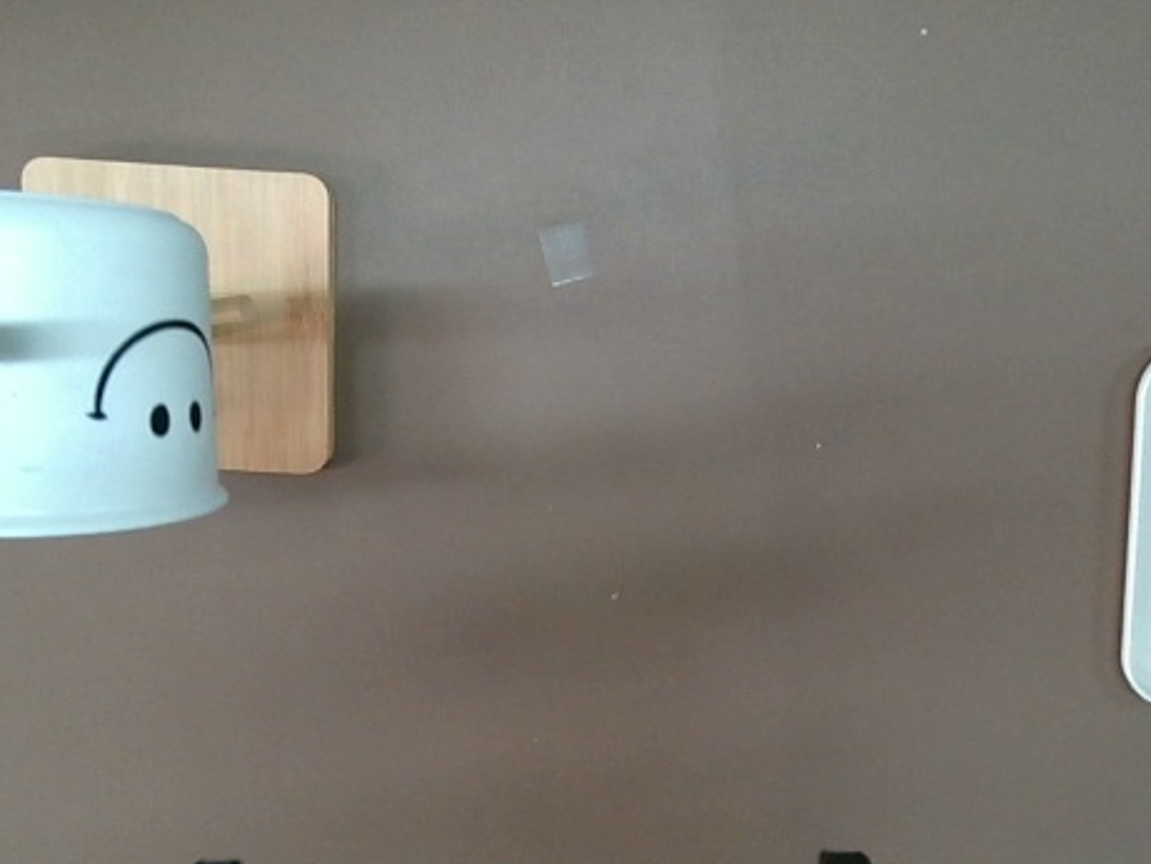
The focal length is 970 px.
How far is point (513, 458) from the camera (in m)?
0.54
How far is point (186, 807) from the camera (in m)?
0.59
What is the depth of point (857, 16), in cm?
49.3
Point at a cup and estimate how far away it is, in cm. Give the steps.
Pixel: (61, 420)
Edges: (9, 193), (9, 535)
Span in pixels = 535 − 193 = 342 px
Physical span ≈ 8.3 cm
Depth = focal length × physical span / span in pixels = 970 × 8.3 / 342 = 23.5 cm
